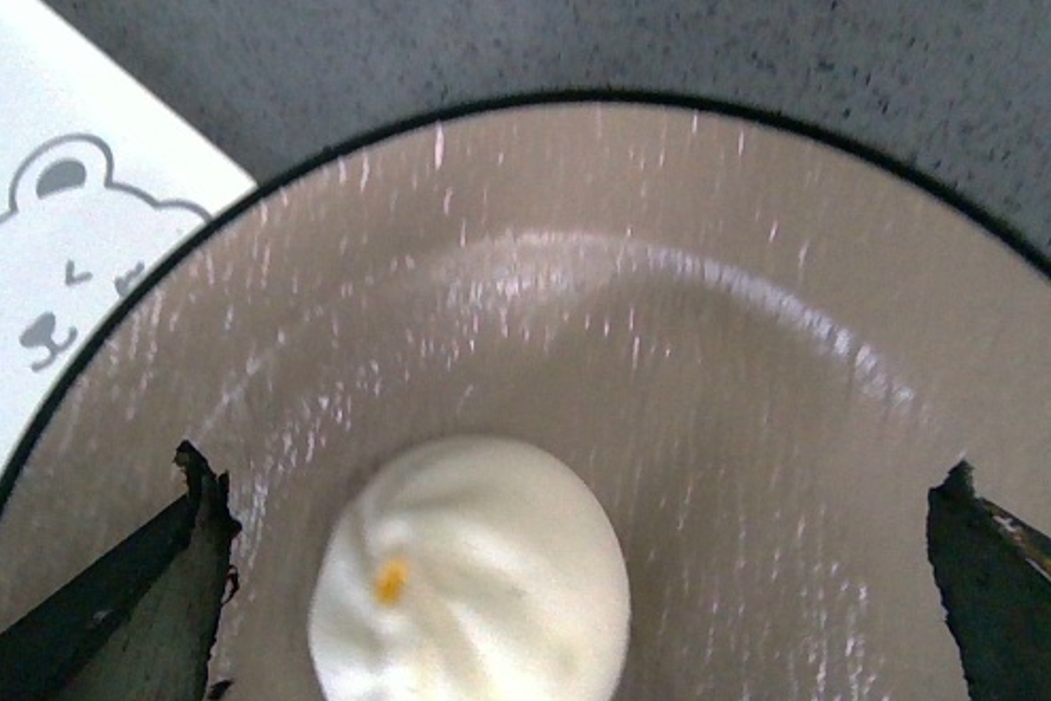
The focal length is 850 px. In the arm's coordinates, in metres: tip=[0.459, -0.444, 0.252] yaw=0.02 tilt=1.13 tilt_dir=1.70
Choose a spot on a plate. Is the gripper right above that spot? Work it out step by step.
Plate: pixel (759, 334)
Going straight down, the gripper lands at: (601, 624)
Offset right in the picture ≈ 0.034 m
Offset up in the picture ≈ 0.053 m
Picture right, in the arm's axes = (cos(yaw), sin(yaw)) = (cos(0.02), sin(0.02)) = (1.000, 0.020)
Picture up, in the arm's axes = (-sin(yaw), cos(yaw)) = (-0.020, 1.000)
Move = offset right × picture right + offset up × picture up = 0.034 × (1.000, 0.020) + 0.053 × (-0.020, 1.000) = (0.033, 0.054) m
Target = tip + move = (0.459, -0.444) + (0.033, 0.054) = (0.492, -0.390) m
Length of the move = √(0.033² + 0.054²) = 0.063 m
Lined up (within 0.02 m)? 0.063 ≥ 0.02, so no
